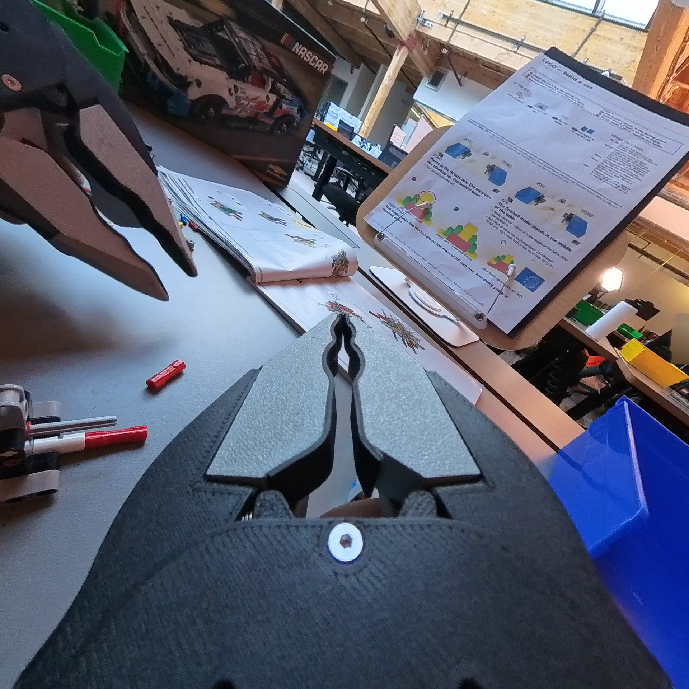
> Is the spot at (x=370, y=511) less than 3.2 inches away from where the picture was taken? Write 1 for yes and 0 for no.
0
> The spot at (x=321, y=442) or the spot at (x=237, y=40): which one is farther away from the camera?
The spot at (x=237, y=40)
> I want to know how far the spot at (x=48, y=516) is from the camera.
4.5 inches
